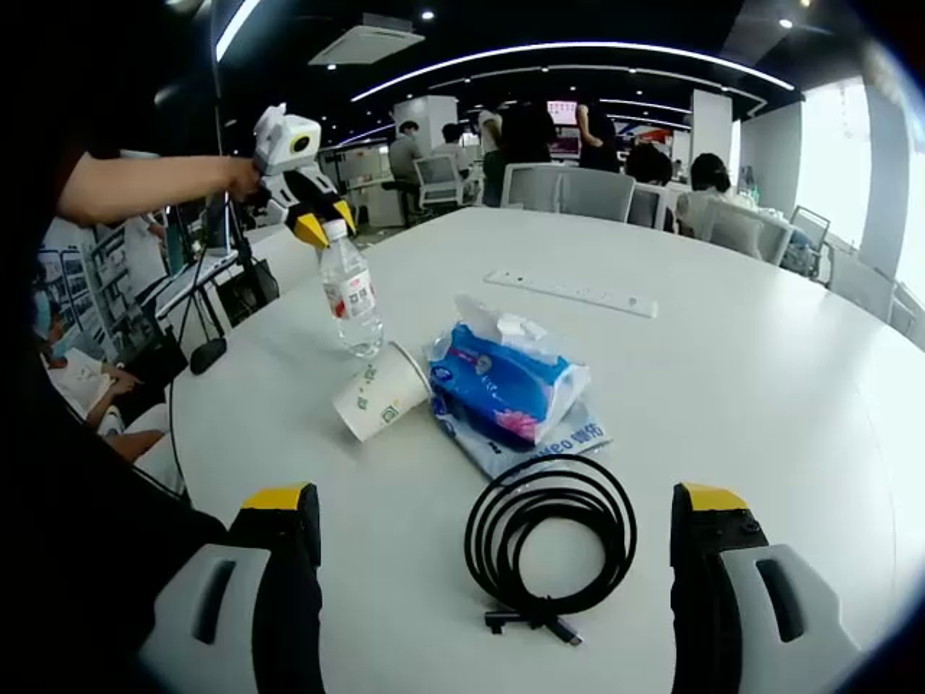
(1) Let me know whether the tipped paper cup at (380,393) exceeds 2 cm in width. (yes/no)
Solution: Yes
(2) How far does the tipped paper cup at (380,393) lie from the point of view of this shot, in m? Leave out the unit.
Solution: 0.258
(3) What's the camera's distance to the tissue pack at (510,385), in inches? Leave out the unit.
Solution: 10.3
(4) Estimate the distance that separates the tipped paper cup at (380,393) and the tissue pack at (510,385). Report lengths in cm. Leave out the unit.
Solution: 11.5
